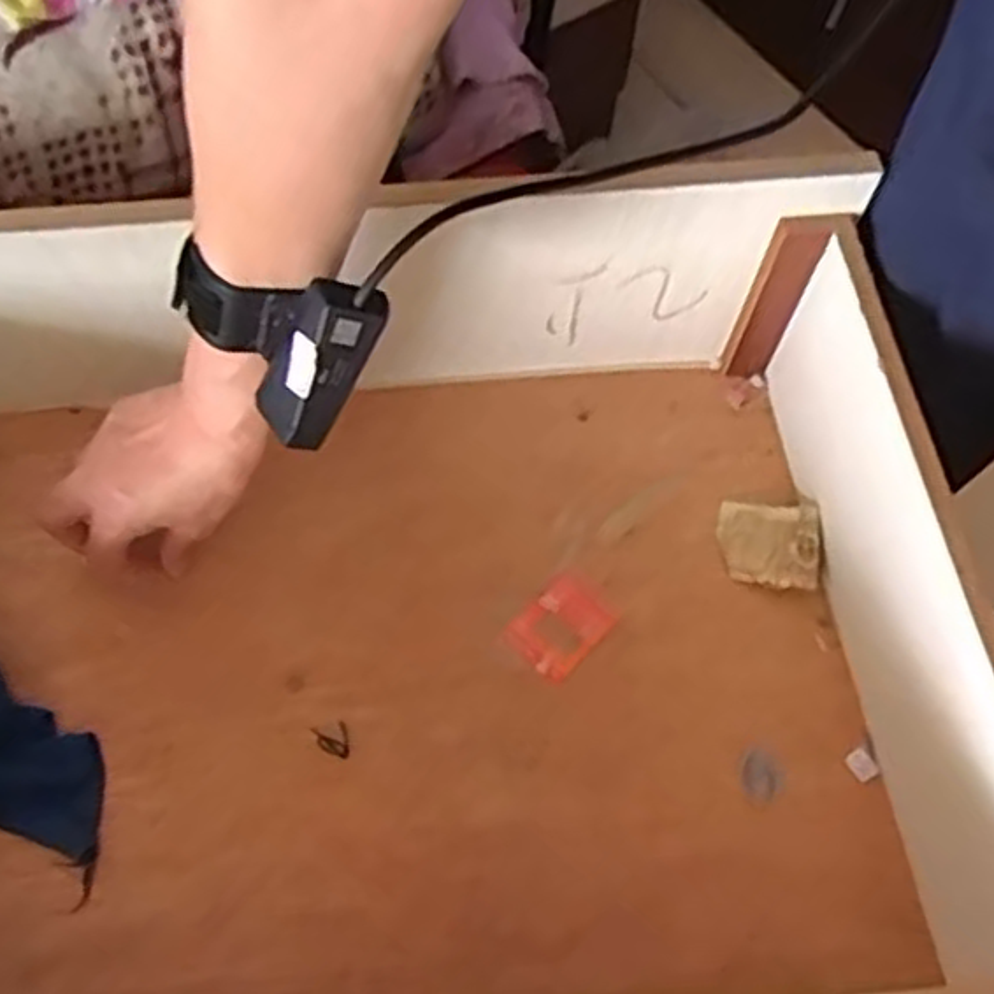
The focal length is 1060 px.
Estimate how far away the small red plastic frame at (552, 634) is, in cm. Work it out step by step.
Edge pixels: (524, 661), (595, 590)
Actual size ≈ 5.5 cm
Apparent size = √((595 − 524)² + (661 − 590)²) = 100 px
Distance from the camera = focal length × actual size ÷ apparent size = 1060 × 5.5 ÷ 100 = 58.3 cm
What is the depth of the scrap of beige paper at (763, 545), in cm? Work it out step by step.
Edge pixels: (718, 545), (822, 545)
Actual size ≈ 6.0 cm
Apparent size = 822 − 718 = 104 px
Distance from the camera = focal length × actual size ÷ apparent size = 1060 × 6.0 ÷ 104 = 61.2 cm
